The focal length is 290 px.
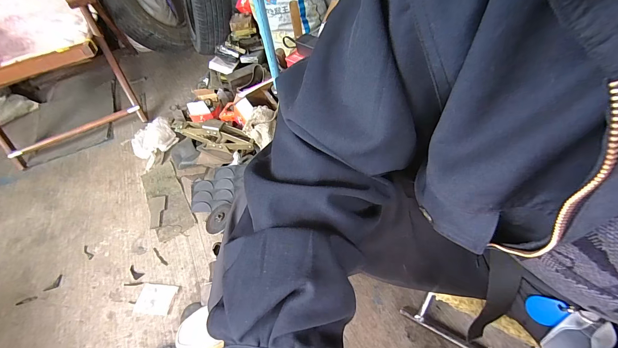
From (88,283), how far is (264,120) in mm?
656

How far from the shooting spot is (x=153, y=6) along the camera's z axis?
1.446 metres

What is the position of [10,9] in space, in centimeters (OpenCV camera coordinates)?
(-105.1, -57.9, 100.4)

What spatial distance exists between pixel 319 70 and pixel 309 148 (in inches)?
2.65

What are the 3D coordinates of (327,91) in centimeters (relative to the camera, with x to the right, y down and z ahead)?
(1.6, -6.9, 23.9)

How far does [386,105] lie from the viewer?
20.1 cm

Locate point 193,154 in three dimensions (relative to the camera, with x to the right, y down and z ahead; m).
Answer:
(-0.412, -0.069, 1.017)

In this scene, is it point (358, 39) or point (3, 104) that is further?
point (3, 104)

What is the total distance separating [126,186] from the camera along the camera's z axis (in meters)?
0.987

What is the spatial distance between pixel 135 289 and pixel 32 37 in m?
1.020

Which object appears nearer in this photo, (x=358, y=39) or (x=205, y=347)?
(x=358, y=39)

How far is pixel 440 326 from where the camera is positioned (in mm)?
610

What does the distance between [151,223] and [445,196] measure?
89.7 centimetres

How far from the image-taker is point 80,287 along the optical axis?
759 mm

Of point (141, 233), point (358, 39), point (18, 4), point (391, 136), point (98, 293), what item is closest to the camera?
point (358, 39)

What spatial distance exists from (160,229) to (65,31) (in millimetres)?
882

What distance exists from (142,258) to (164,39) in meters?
1.074

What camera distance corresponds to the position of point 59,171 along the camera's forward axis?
3.396 feet

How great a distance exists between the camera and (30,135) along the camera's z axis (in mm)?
1143

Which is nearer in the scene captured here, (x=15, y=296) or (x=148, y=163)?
(x=15, y=296)

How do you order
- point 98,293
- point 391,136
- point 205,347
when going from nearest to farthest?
point 391,136, point 205,347, point 98,293

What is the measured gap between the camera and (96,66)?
1.367 meters

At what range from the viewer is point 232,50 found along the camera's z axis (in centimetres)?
122.2
